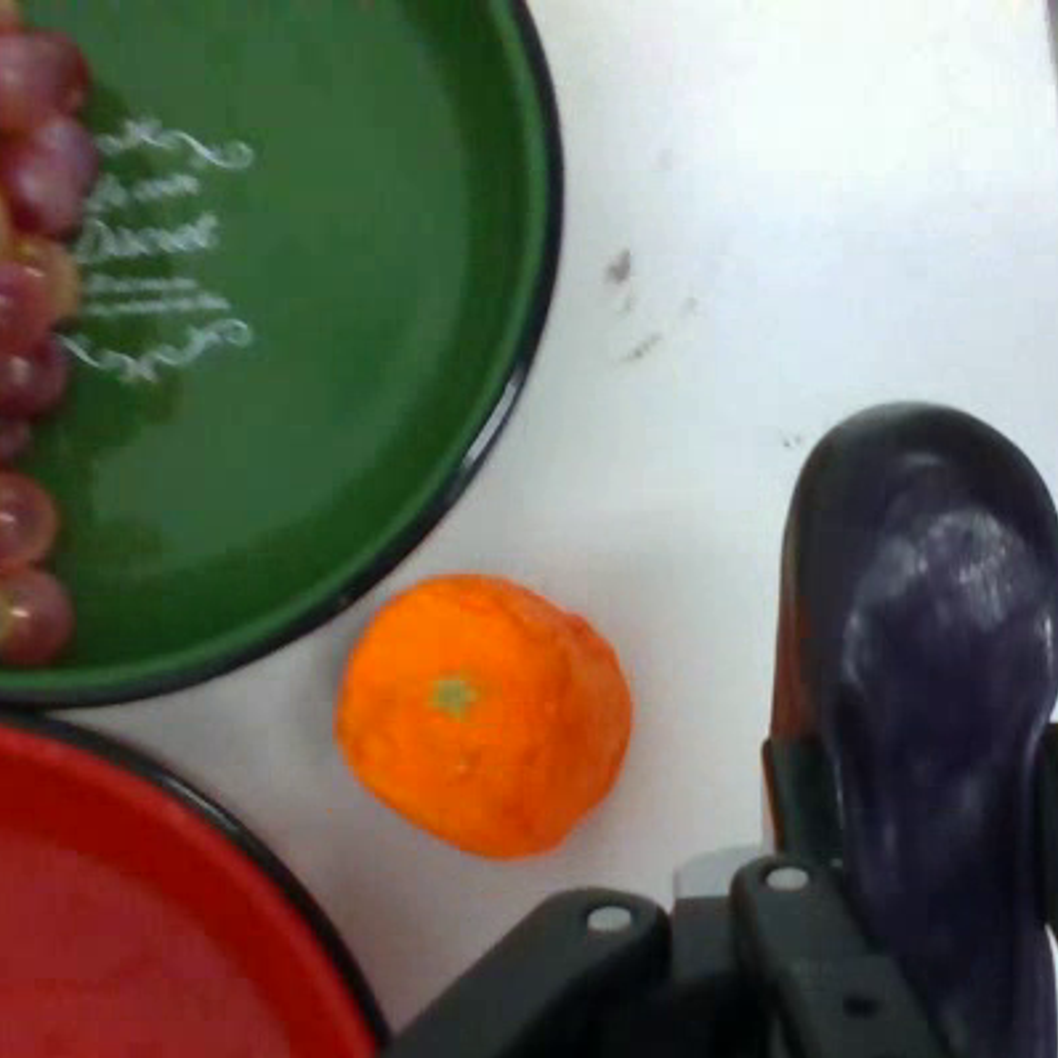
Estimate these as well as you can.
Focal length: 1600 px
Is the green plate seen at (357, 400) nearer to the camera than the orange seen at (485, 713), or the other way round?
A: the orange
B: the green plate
A
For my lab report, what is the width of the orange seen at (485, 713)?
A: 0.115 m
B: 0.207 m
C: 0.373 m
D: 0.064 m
D
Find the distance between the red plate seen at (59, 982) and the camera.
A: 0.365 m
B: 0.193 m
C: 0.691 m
A
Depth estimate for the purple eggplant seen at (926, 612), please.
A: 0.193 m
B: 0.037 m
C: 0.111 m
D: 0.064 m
A
